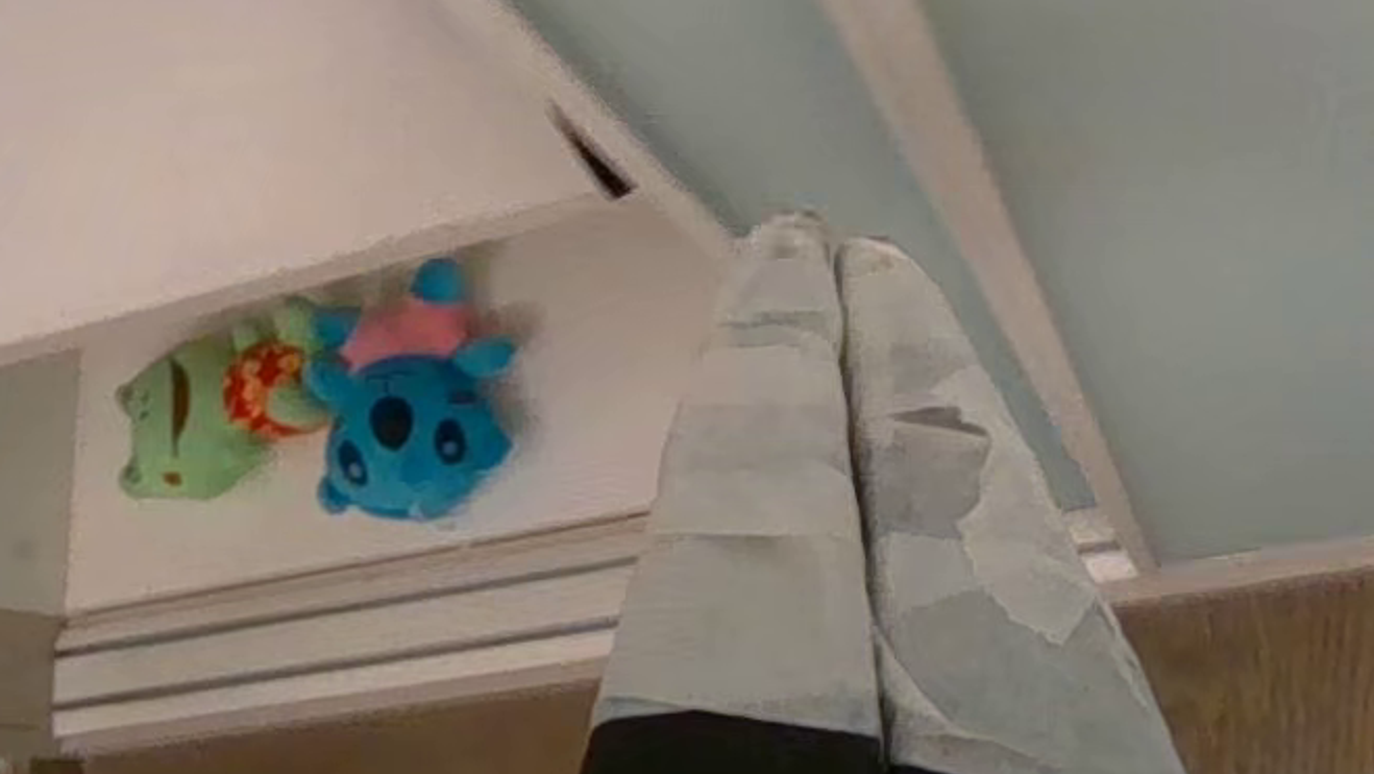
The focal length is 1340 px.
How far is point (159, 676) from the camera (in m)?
1.058
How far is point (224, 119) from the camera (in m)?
0.536
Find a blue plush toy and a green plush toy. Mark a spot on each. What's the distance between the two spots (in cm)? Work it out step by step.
Blue plush toy: pixel (403, 366), depth ~ 95.0 cm
Green plush toy: pixel (217, 401), depth ~ 100.9 cm
Difference in the image plane ~ 15.6 cm
Depth difference = 100.9 - 95.0 = 5.9 cm
Distance = sqrt(difference in the image plane**2 + depth difference**2) = sqrt(15.6**2 + 5.9**2) = 16.7 cm
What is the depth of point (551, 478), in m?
0.982
